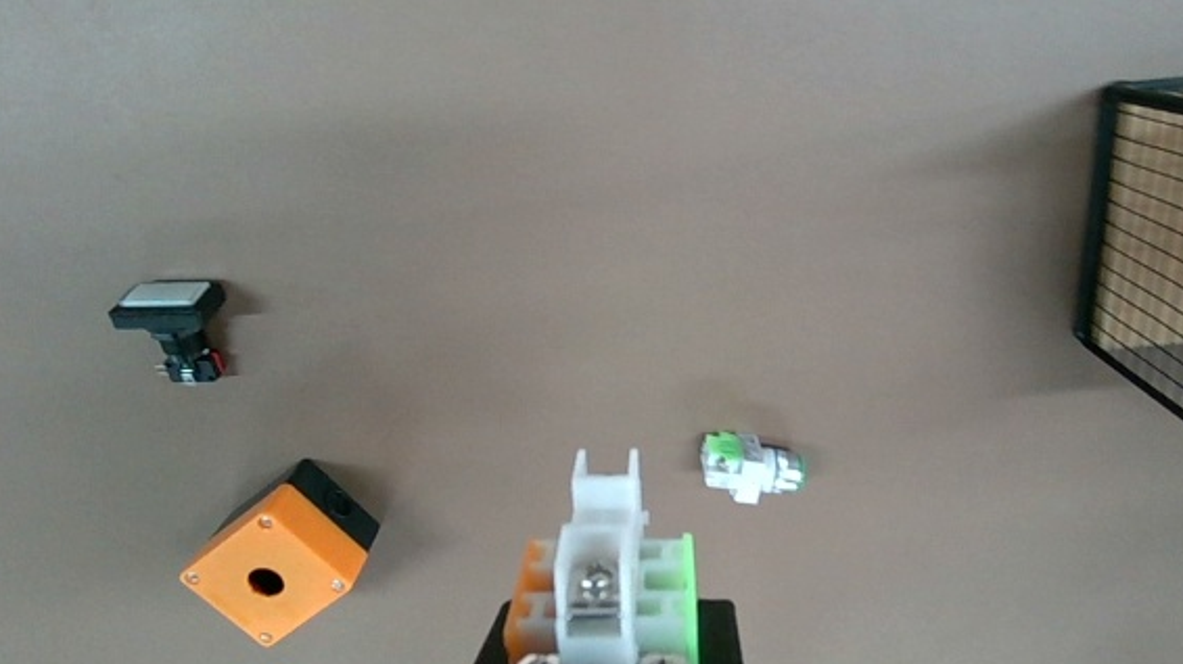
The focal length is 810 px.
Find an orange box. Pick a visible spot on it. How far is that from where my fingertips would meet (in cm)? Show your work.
Where the fingertips would meet: pixel (618, 647), depth ~ 16.4 cm
Orange box: pixel (274, 552), depth ~ 47.9 cm
Forward = object depth - fingertip depth = 47.9 - 16.4 = 31.5 cm
Right of the fingertips ~ -22.5 cm
Down from the fingertips ~ 6.4 cm
Distance = sqrt(forward**2 + right**2 + down**2) = sqrt(31.5**2 + (-22.5)**2 + 6.4**2) = 39.2 cm
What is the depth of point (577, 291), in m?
0.49
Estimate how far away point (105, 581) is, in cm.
56.1
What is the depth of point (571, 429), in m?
0.53
